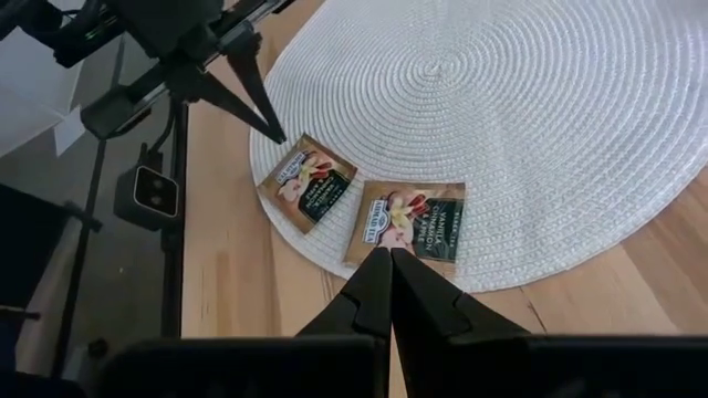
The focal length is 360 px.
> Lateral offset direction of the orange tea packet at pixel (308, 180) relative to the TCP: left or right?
left
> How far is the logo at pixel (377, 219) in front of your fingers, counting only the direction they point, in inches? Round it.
5 inches
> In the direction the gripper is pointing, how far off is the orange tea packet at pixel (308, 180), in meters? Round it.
0.18 meters
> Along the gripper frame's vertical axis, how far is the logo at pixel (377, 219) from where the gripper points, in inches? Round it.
2 inches down
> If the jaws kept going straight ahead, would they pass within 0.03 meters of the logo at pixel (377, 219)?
no
